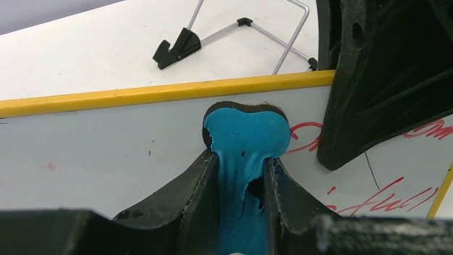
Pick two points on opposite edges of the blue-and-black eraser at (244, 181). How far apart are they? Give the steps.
Real size ≈ 6.4 cm
Edge pixels: (242, 254), (248, 105)
Size in pixels = √((248 - 242)² + (254 - 105)²) = 149 px
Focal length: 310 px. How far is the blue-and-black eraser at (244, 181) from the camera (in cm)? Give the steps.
Depth = focal length × real size / size in pixels = 310 × 6.4 / 149 = 13.3 cm
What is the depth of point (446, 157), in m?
0.189
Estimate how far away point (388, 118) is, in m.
0.147
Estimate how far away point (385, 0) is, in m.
0.101
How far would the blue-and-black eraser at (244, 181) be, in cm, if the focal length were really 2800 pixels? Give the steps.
Depth = focal length × real size / size in pixels = 2800 × 6.4 / 149 = 120.3 cm
